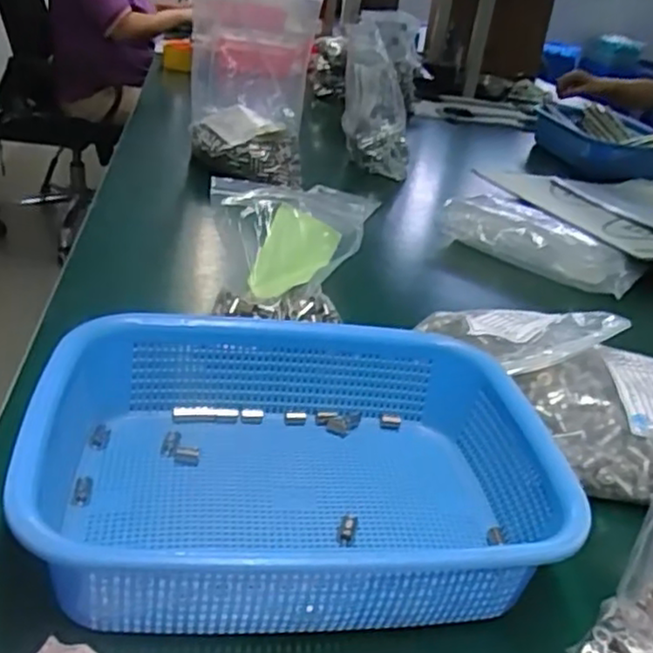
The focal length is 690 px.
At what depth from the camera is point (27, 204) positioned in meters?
2.588

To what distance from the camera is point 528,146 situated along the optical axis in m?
1.490

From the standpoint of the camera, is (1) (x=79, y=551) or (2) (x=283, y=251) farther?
(2) (x=283, y=251)

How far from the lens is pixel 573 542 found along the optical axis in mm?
333

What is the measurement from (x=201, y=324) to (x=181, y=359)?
0.088 feet

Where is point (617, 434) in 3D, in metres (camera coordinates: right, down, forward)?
(0.210, 0.077, 0.493)

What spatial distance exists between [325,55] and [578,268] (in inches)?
37.54

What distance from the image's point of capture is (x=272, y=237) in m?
0.620

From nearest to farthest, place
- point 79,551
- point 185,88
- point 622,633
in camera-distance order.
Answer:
point 79,551
point 622,633
point 185,88

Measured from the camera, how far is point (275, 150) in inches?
37.38

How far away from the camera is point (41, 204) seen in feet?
8.708

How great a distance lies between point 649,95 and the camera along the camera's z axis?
1.627 meters

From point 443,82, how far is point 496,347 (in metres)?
1.354

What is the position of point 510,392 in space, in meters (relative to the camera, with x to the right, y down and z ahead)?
(0.123, 0.044, 0.458)

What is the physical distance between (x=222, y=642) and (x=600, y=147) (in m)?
1.155

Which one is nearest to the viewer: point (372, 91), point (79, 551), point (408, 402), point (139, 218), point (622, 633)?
point (79, 551)

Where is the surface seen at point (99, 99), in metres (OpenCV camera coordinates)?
(-0.753, -0.758, 2.285)

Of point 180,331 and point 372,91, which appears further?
point 372,91

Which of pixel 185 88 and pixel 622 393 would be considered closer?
pixel 622 393

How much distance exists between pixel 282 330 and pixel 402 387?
0.099 m

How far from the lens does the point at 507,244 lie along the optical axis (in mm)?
845

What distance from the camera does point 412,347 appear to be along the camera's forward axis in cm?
48.8

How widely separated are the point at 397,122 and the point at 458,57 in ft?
2.908
